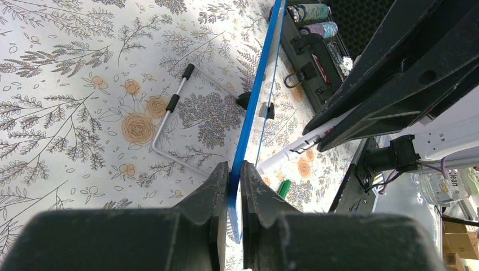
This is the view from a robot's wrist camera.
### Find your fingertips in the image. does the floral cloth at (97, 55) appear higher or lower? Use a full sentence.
In the image, the floral cloth at (97, 55) appears higher than the fingertips.

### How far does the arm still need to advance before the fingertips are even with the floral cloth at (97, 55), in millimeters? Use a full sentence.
The forward offset of the floral cloth at (97, 55) from the gripper's fingertips along the tool axis is 180 millimeters.

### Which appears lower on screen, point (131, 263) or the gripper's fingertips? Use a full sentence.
Point (131, 263) is lower in the photo.

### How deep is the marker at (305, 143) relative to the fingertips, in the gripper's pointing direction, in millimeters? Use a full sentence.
Depth-wise, along the approach, the marker at (305, 143) lies in front of the fingers by 27 millimeters.

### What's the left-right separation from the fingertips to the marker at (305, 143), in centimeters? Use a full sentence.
The lateral shift required before the jaws line up with the marker at (305, 143) is 4.8 centimeters to the right.

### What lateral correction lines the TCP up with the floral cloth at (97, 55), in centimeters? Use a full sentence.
Compared with the fingertips, the floral cloth at (97, 55) sits off to the side by 17.0 centimeters to the left.

